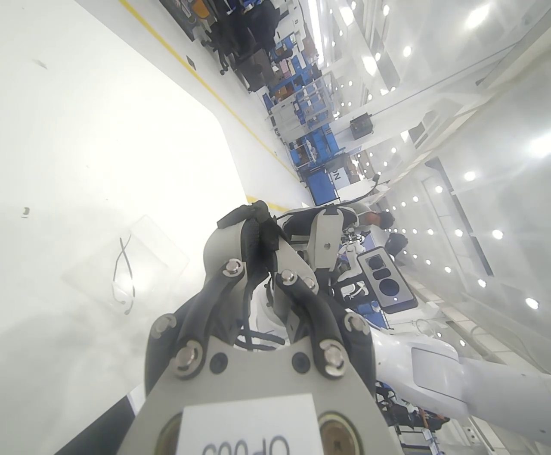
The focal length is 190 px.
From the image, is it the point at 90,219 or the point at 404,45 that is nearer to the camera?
the point at 90,219

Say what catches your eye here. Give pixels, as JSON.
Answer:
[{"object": "clear bag", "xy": [158, 250]}]

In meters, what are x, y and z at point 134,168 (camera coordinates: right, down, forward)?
(-0.213, -0.095, 0.315)

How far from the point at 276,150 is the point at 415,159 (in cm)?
396.4

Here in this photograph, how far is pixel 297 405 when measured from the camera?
50 mm

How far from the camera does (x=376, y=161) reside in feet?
20.156

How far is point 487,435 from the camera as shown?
386.0 cm

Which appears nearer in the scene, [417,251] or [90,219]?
[90,219]

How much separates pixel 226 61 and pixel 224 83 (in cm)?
69.9

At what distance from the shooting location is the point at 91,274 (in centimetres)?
21.8

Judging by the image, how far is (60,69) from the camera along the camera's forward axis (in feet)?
0.859

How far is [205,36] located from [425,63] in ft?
15.305

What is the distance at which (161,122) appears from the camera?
1.346 ft

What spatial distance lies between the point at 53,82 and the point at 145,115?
0.136 metres

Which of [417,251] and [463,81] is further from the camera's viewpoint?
[417,251]

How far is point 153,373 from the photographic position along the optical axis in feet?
0.198

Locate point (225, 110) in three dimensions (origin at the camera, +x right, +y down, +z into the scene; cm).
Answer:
(-52.6, -155.2, 257.0)

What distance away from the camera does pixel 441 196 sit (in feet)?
17.161
